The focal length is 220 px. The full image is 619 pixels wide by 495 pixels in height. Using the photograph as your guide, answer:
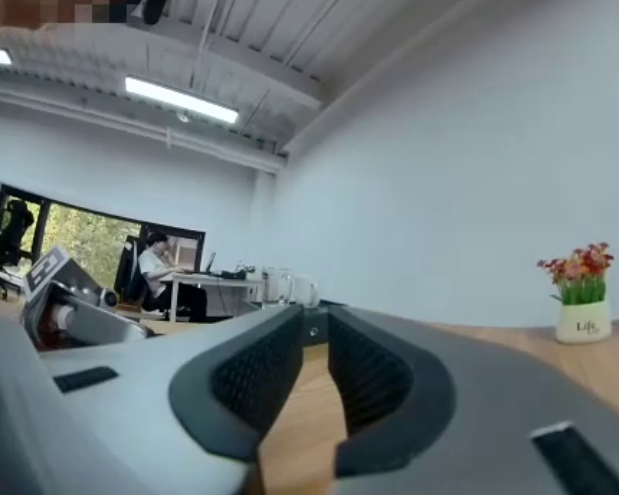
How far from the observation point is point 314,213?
7.673 ft

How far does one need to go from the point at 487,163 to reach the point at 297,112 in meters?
2.56

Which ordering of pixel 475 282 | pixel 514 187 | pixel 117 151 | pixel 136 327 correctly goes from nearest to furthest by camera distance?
1. pixel 136 327
2. pixel 514 187
3. pixel 475 282
4. pixel 117 151

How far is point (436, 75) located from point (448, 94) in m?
0.21

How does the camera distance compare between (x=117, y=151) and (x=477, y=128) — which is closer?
(x=477, y=128)

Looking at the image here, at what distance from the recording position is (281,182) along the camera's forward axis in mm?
3210

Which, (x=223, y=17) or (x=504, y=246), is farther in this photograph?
(x=223, y=17)

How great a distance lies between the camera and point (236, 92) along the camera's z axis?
229.5 centimetres

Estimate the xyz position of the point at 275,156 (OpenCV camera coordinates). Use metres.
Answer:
(-0.543, -1.423, 3.188)

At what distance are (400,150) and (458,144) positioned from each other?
1.450ft

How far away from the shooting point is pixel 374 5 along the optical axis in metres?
1.06

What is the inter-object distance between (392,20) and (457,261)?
6.660 feet

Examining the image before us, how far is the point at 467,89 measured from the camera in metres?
0.92

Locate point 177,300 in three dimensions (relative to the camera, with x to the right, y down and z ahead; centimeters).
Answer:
(-151.4, 66.3, 236.1)

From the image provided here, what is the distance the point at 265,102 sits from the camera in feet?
8.15

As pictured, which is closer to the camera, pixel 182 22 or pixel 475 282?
pixel 475 282

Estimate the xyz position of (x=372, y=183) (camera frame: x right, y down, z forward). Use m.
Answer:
(0.507, -0.502, 1.652)

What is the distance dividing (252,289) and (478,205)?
8.476ft

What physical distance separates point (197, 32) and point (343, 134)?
1.81 metres

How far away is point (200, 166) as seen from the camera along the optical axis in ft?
10.41

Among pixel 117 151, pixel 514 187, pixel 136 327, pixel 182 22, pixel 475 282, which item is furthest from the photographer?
pixel 117 151

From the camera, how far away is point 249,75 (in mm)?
1692

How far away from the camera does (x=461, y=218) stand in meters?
1.07
